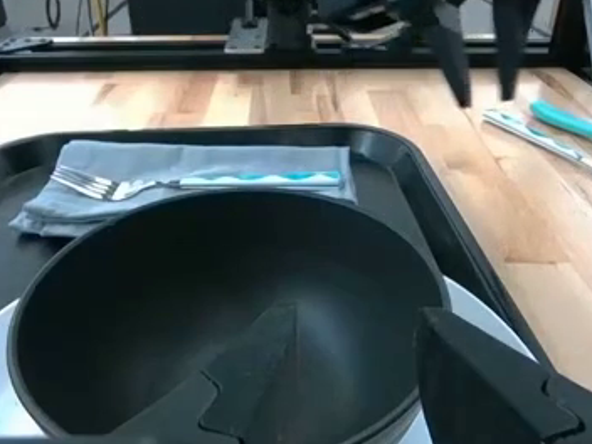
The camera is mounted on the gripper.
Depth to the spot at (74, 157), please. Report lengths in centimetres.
~43.1 cm
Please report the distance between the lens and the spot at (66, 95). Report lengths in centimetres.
~62.9 cm
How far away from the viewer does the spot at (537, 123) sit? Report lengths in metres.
~0.544 m
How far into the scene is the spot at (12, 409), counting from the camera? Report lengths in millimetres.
~232 mm
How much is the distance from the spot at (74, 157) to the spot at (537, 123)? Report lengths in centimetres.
~43.5 cm
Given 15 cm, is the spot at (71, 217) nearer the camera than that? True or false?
false
